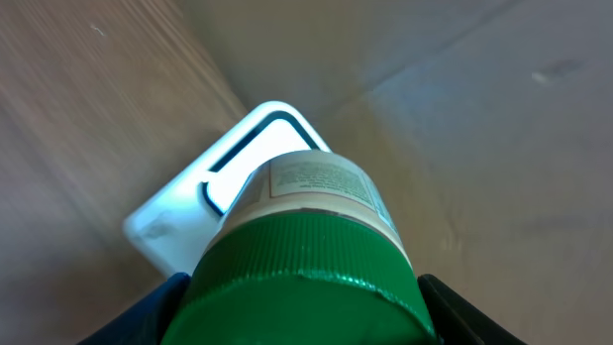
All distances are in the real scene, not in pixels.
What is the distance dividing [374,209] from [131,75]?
234 mm

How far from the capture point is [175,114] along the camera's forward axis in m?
0.262

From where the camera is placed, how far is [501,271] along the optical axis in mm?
248

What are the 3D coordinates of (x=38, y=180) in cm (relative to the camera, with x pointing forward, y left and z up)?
(18.9, 16.0, -0.5)

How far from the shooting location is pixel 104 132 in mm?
222

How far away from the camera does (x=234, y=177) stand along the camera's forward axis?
0.196 m

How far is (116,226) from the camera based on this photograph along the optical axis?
0.209 m

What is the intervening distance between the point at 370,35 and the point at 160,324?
0.711 feet

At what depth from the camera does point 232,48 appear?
30.3cm

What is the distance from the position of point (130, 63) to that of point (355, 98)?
0.178m

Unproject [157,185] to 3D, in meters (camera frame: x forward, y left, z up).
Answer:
(0.234, 0.108, -0.010)

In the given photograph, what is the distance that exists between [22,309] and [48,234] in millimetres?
40

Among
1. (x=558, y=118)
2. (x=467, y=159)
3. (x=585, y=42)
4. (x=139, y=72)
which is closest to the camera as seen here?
(x=585, y=42)

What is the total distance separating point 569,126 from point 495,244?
0.100 metres

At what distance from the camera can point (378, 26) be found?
220mm

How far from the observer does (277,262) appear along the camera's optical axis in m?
0.067

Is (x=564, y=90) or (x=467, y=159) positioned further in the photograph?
(x=467, y=159)

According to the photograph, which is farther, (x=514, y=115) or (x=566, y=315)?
(x=566, y=315)

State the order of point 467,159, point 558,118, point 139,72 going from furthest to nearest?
1. point 139,72
2. point 467,159
3. point 558,118

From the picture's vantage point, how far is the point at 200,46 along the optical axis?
0.301m

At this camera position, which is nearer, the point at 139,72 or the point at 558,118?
the point at 558,118

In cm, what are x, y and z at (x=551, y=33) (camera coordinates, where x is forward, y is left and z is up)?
(17.1, -13.2, 7.5)

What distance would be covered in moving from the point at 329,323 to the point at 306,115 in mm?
233
